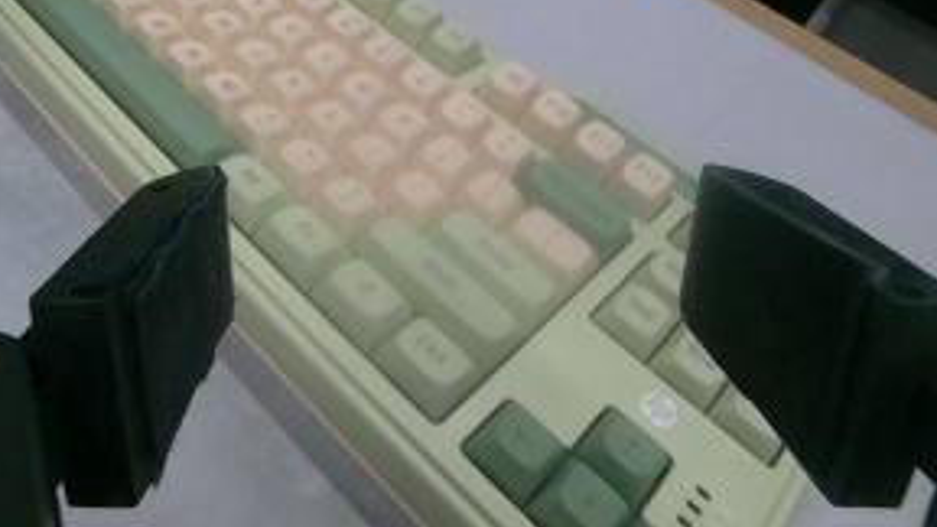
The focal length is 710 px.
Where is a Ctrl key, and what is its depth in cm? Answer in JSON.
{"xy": [421, 359], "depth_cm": 17.1}
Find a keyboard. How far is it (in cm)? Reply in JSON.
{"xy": [463, 216], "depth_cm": 20.6}
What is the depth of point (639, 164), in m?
0.231
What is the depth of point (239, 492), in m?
0.166
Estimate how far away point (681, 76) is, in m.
0.363
